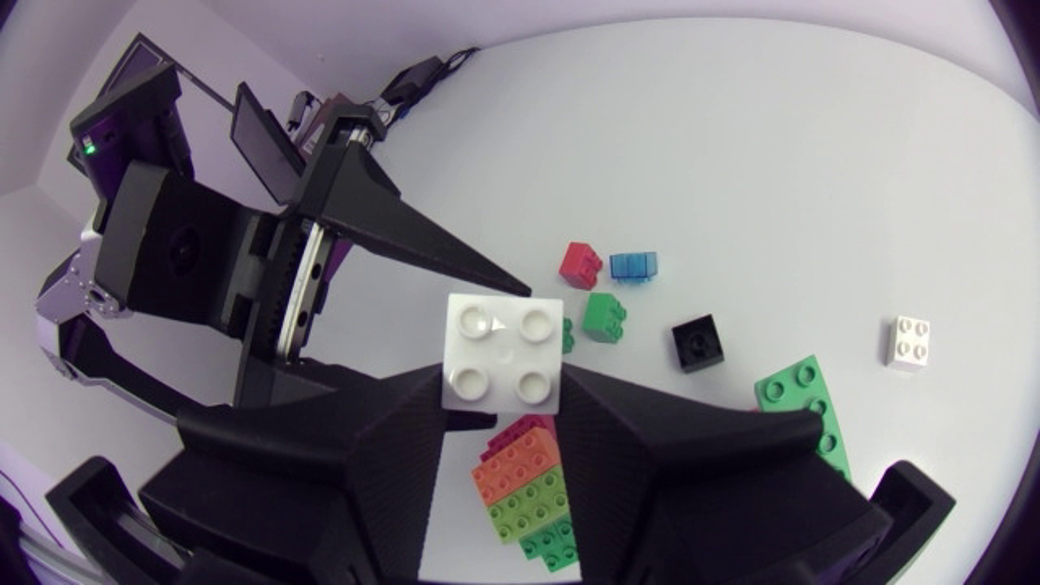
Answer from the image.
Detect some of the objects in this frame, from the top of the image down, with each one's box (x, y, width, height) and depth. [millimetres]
black computer monitor: [231, 83, 75, 122], 785 mm
red toy brick: [559, 242, 44, 47], 308 mm
blue translucent toy brick: [609, 252, 49, 31], 284 mm
green toy brick: [582, 292, 45, 51], 271 mm
black toy brick: [673, 314, 52, 60], 231 mm
lime green toy brick: [754, 356, 98, 125], 111 mm
red toy brick: [481, 414, 75, 48], 261 mm
orange toy brick: [471, 427, 90, 78], 221 mm
lime green toy brick: [488, 466, 81, 77], 200 mm
lime green toy brick: [520, 515, 58, 57], 195 mm
green toy brick: [520, 515, 55, 44], 195 mm
green toy brick: [543, 548, 35, 24], 198 mm

